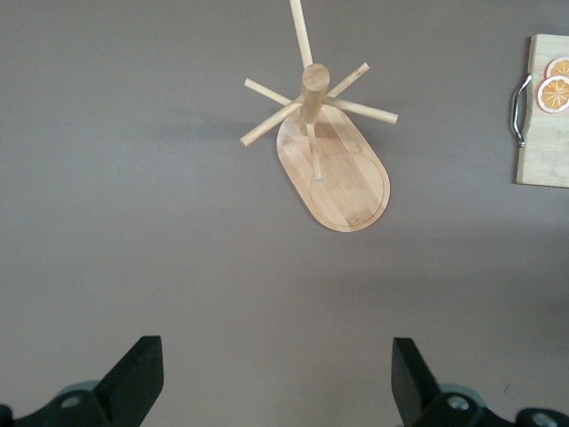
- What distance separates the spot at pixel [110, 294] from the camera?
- 65.1 cm
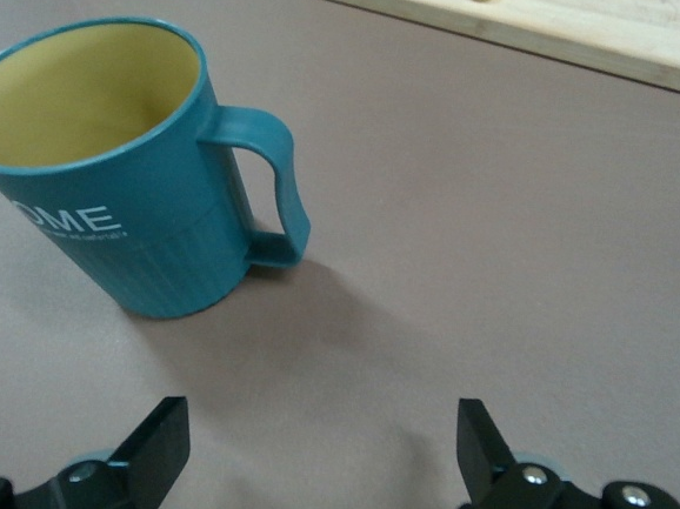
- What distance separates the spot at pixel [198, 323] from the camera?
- 20.7 cm
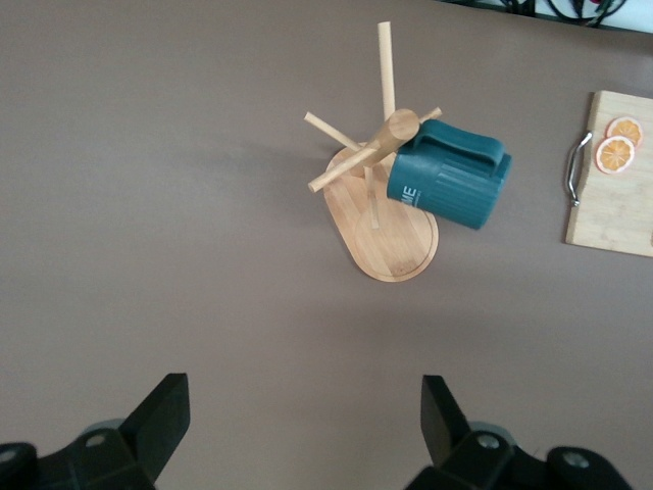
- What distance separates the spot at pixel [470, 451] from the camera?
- 10.1 cm
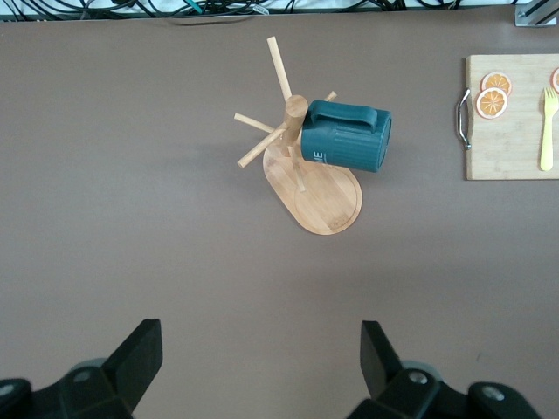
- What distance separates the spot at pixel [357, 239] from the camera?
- 65.6 cm
